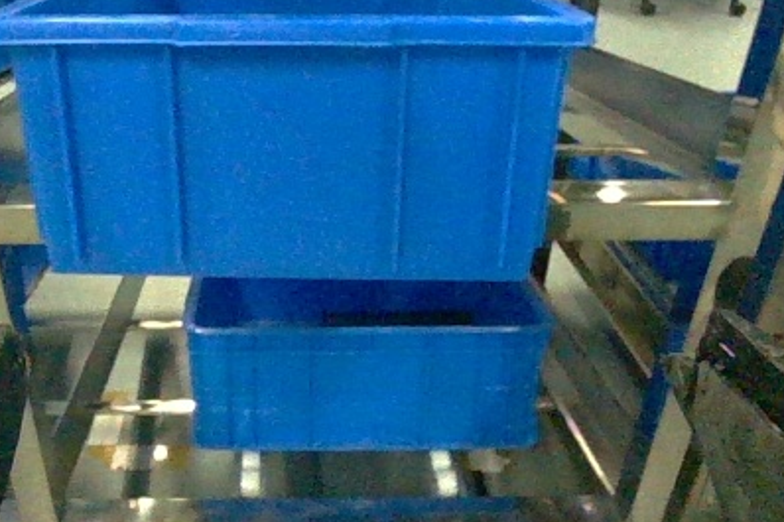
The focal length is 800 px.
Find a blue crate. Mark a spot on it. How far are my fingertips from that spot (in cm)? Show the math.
Where the fingertips would meet: at (363, 354), depth ≈ 10.0 cm
Blue crate: at (255, 127), depth ≈ 47.0 cm
Ahead = object depth - fingertip depth = 47.0 - 10.0 = 37.0 cm
Right of the fingertips ≈ -3.2 cm
Down from the fingertips ≈ -5.1 cm
Distance = √(ahead² + right² + down²) = √(37.0² + (-3.2)² + (-5.1)²) = 37.5 cm
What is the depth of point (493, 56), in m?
0.449
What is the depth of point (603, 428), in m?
1.004
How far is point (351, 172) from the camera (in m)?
0.480
